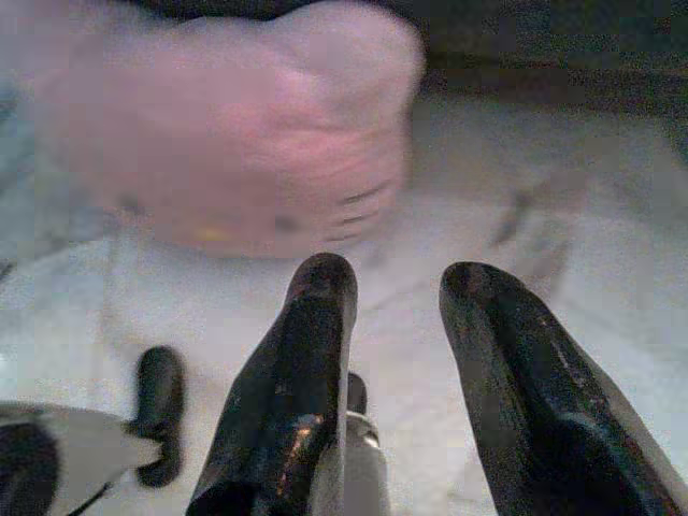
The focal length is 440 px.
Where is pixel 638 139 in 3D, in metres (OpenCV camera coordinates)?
(0.565, -0.224, 0.819)

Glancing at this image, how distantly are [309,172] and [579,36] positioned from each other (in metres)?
0.281

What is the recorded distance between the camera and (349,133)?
430 millimetres

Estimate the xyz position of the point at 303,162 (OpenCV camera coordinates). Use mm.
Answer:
(-41, -94, 439)

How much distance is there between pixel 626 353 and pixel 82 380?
0.831m

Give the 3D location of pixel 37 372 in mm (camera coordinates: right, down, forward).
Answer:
(-469, 179, 656)

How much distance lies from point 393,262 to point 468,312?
58.3 centimetres

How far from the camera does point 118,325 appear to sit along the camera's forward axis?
0.660 metres

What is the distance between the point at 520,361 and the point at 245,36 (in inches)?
15.84

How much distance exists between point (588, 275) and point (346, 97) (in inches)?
20.33

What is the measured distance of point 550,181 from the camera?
748mm

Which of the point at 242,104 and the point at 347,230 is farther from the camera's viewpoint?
the point at 347,230

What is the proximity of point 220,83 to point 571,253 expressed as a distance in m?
0.589

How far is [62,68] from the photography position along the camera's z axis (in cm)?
40.4

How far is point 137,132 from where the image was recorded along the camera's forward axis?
0.425 meters

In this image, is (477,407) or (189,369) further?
(189,369)

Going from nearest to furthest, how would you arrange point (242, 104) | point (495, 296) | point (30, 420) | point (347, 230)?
point (495, 296)
point (30, 420)
point (242, 104)
point (347, 230)

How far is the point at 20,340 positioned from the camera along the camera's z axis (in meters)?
0.662

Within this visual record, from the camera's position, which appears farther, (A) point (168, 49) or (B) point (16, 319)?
(B) point (16, 319)

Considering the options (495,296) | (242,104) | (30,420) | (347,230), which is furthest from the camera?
(347,230)

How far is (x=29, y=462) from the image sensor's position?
31.2 cm

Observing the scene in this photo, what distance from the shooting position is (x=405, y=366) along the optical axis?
0.641 metres

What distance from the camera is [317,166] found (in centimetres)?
44.5
